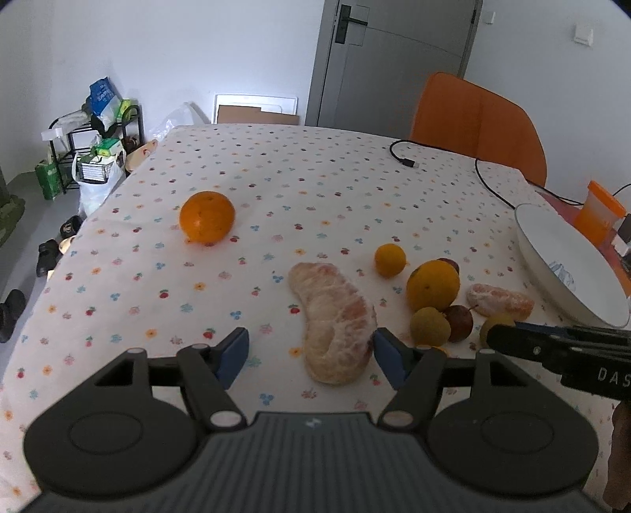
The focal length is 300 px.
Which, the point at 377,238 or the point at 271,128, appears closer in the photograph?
the point at 377,238

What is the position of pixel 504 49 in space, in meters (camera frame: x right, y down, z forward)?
(0.971, -1.087, 0.944)

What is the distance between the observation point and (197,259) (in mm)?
207

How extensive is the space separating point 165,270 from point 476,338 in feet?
0.768

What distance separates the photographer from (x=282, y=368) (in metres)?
0.158

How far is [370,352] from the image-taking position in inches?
5.76

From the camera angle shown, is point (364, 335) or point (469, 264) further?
point (469, 264)

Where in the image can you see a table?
(275, 166)

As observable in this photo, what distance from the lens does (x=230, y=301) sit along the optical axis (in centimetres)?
18.6

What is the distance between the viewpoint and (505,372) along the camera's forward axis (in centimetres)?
7.3

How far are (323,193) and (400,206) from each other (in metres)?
0.085

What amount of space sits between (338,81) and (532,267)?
1.518 meters

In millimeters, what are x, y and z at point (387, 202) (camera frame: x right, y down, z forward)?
(79, -66, 304)

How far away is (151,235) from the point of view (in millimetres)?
217

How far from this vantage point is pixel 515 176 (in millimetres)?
492

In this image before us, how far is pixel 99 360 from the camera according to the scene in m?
0.134

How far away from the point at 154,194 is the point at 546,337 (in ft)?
1.124

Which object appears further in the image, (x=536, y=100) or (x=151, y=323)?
(x=536, y=100)
